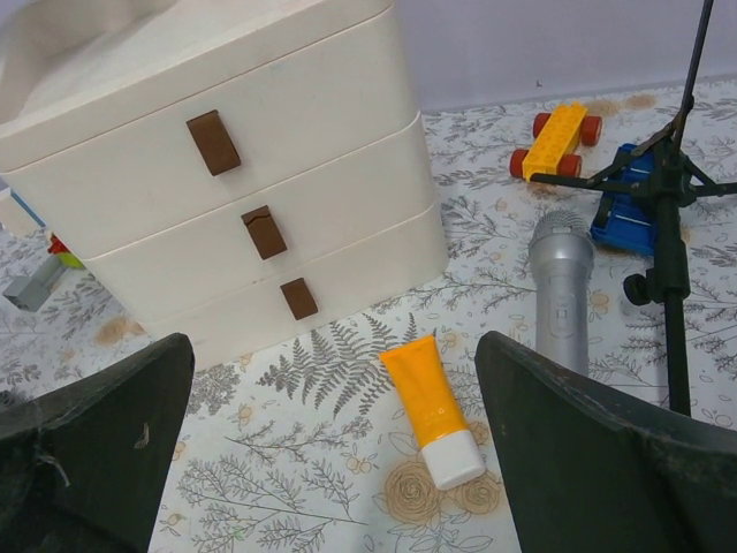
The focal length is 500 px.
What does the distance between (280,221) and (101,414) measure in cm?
27.7

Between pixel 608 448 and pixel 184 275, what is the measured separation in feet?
1.113

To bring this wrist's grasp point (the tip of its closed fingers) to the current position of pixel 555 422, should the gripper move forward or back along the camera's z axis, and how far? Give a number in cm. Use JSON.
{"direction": "back", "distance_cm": 5.0}

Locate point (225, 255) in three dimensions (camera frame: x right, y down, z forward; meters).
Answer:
(-0.107, -0.016, 0.365)

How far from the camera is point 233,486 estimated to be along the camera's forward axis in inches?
14.25

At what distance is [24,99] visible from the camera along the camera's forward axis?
0.327m

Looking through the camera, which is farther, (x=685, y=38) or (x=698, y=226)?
(x=685, y=38)

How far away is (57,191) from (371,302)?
257 millimetres

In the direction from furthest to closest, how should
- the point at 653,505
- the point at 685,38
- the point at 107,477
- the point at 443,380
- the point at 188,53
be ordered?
1. the point at 685,38
2. the point at 443,380
3. the point at 188,53
4. the point at 107,477
5. the point at 653,505

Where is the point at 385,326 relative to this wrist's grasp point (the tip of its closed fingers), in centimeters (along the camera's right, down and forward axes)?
(2.4, 2.3, 28.0)

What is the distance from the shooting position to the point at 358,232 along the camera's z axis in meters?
0.387

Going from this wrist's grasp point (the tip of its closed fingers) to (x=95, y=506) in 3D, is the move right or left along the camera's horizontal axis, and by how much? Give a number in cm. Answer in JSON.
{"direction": "left", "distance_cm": 3.9}

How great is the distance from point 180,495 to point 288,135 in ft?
0.913

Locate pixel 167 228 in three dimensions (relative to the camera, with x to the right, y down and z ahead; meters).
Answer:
(-0.140, -0.033, 0.337)

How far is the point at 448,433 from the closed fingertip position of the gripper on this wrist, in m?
0.208

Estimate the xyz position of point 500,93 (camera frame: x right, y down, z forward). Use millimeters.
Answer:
(164, -229, 638)

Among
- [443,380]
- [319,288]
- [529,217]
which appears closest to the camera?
[443,380]

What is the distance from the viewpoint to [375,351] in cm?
41.3

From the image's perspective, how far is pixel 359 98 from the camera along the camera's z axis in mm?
319

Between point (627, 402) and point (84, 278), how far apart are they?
645 mm

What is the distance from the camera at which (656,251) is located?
1.130ft

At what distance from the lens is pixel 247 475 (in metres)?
0.366

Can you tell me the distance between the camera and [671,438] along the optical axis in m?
0.072

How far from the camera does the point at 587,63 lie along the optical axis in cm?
58.7

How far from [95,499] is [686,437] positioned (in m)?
0.097

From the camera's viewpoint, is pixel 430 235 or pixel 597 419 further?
pixel 430 235

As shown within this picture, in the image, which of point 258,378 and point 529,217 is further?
point 529,217
